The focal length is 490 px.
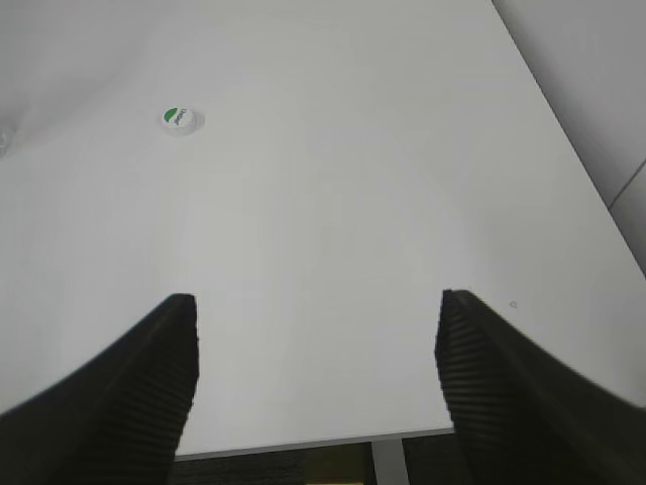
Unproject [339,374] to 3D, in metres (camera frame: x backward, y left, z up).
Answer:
(-0.313, -0.009, -0.095)

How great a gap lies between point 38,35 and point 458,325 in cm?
53.2

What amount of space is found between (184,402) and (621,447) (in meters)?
0.08

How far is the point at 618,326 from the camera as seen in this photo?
33.2 cm

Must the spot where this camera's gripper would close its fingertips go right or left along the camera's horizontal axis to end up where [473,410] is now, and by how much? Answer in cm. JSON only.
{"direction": "right", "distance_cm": 3.1}

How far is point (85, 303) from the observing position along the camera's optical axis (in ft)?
1.10

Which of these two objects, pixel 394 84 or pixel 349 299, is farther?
pixel 394 84

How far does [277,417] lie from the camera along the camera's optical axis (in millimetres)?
297

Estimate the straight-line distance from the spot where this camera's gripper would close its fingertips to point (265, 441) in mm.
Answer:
199

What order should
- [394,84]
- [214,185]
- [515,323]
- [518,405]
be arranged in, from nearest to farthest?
1. [518,405]
2. [515,323]
3. [214,185]
4. [394,84]

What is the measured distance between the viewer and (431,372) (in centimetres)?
31.5

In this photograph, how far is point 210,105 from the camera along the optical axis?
1.469 feet

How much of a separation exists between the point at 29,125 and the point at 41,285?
15.8cm

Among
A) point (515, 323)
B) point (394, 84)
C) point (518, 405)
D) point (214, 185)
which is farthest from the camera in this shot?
point (394, 84)

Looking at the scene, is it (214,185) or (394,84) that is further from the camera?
(394,84)

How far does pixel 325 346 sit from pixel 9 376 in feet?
0.64

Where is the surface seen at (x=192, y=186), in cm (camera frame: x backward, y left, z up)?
(-39.6, 10.6, 3.0)

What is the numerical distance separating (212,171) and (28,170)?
14.3 cm

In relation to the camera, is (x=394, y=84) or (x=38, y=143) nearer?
(x=38, y=143)

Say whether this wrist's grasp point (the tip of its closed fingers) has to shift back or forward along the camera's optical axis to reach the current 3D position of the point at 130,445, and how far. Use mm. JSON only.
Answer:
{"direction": "back", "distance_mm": 39}

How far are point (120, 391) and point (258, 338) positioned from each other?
252mm

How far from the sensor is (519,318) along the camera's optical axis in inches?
13.23

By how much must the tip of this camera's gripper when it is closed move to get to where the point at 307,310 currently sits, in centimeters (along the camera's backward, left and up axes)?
(-21.7, 1.1, -3.4)

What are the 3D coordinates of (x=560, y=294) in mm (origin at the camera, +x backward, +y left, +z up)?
(-348, -164, -49)

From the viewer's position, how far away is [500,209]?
0.39 metres

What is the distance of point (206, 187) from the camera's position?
39.6 centimetres

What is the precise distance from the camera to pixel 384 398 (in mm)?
305
